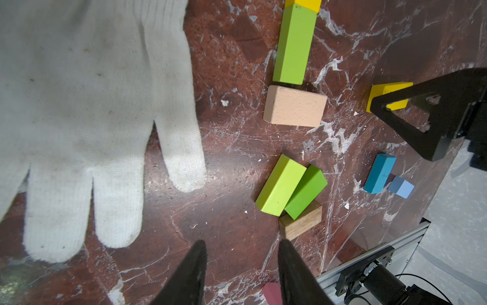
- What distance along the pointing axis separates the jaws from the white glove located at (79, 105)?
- roughly 0.036 m
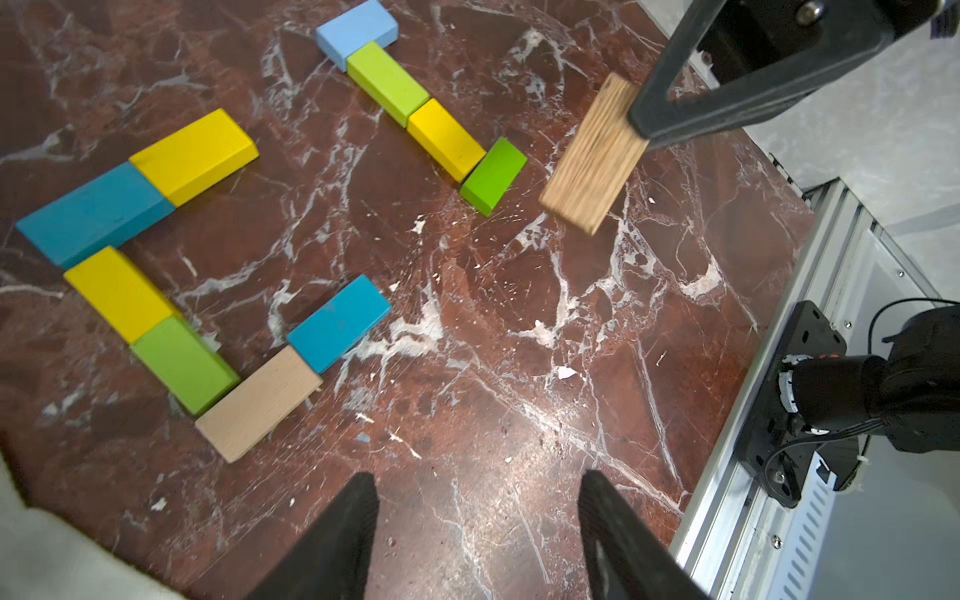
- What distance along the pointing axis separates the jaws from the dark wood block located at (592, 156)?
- roughly 0.095 m
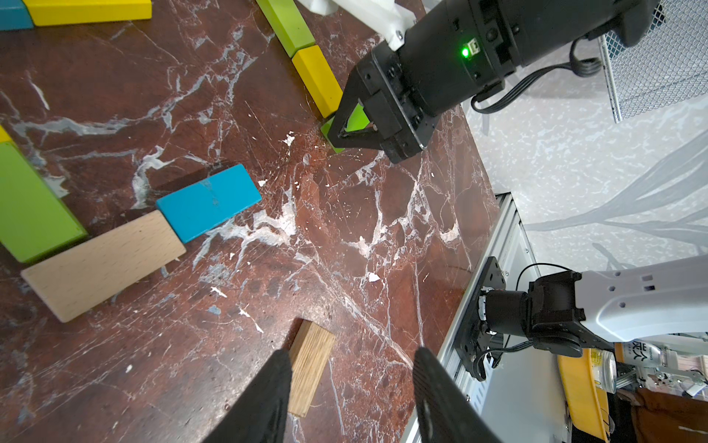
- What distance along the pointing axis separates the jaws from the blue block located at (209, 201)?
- roughly 0.094 m
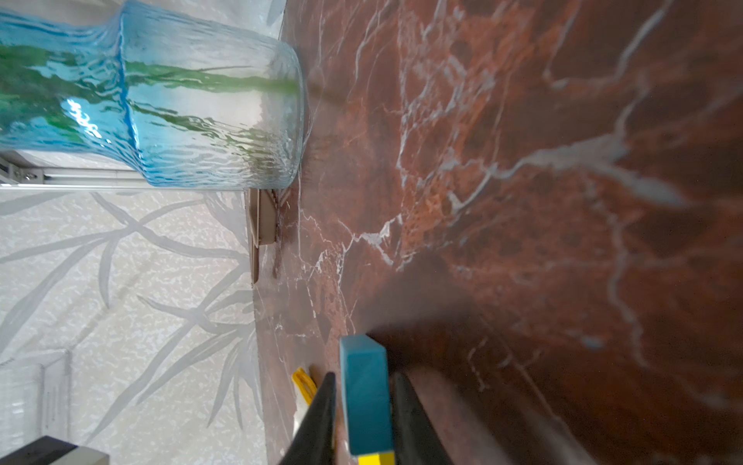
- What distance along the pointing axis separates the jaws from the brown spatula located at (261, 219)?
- roughly 0.224 m
